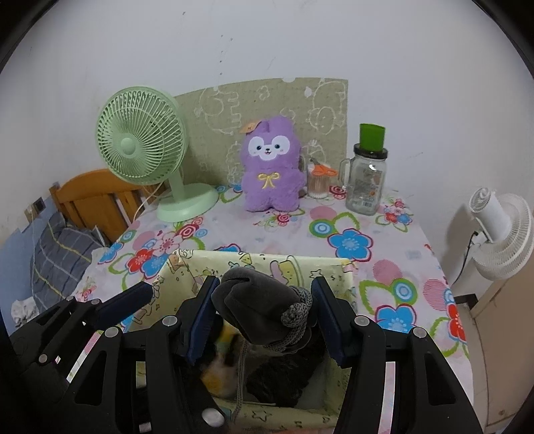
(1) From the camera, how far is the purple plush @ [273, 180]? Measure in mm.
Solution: 411 millimeters.
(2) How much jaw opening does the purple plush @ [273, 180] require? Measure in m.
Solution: 0.119 meters.
